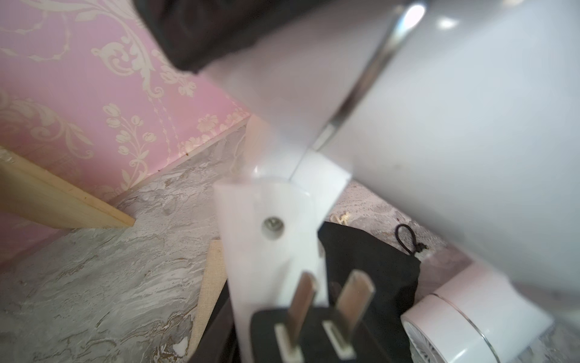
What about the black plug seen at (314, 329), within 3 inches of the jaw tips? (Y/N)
Y
